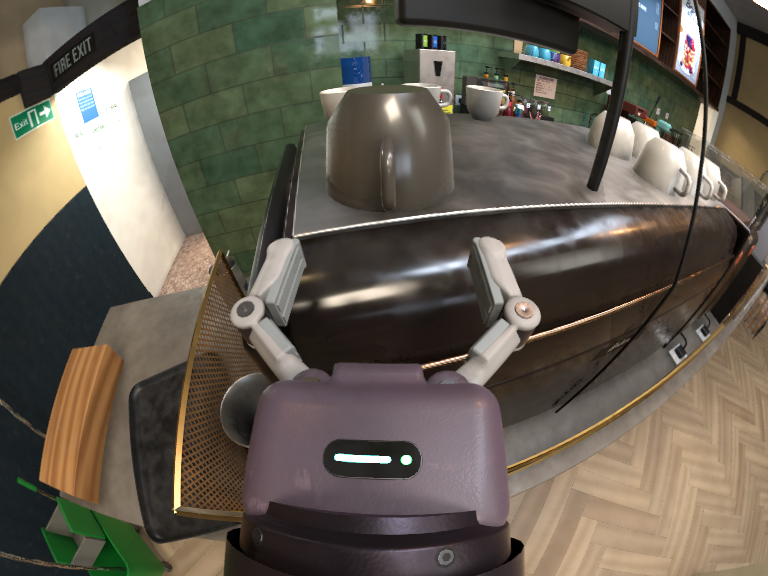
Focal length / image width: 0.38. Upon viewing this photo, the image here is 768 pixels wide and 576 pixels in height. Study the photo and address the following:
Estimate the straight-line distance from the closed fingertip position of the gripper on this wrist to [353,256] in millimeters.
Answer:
64

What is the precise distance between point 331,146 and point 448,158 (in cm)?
8.5

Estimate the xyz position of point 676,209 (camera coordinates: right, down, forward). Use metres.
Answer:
(0.396, -0.106, 0.238)

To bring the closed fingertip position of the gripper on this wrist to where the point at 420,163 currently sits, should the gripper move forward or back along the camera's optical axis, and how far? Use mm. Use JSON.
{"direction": "forward", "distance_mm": 59}

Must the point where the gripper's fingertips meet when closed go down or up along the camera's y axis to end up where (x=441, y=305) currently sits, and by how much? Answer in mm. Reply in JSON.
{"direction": "down", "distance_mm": 27}

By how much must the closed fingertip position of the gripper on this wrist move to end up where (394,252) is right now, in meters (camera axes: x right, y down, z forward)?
(0.006, -0.006, 0.063)

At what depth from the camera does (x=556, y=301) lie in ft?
0.647

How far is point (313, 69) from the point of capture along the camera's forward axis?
35.45 inches

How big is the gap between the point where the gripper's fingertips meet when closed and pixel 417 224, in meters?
0.085

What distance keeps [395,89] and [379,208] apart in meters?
0.090

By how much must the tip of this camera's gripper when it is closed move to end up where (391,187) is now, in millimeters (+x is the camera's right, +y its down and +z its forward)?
(4, -40, 36)

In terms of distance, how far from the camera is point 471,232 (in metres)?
0.193

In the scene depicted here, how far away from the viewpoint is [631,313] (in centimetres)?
23.6

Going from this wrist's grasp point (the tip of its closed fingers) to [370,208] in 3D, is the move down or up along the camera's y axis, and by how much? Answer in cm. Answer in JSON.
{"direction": "up", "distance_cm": 3.9}

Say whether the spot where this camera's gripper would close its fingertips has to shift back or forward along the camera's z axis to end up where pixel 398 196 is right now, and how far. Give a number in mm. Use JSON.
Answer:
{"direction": "forward", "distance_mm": 70}

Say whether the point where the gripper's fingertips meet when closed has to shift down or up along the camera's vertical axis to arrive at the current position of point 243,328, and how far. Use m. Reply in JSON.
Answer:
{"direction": "down", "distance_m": 0.029}

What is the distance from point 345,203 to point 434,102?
3.87 inches

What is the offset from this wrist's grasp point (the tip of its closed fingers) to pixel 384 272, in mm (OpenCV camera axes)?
(0, 7, 55)

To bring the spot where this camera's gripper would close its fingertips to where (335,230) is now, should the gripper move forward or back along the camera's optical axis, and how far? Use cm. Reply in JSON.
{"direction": "forward", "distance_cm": 6.7}

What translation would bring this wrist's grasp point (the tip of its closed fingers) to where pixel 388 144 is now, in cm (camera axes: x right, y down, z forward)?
(0.2, -6.6, 3.4)
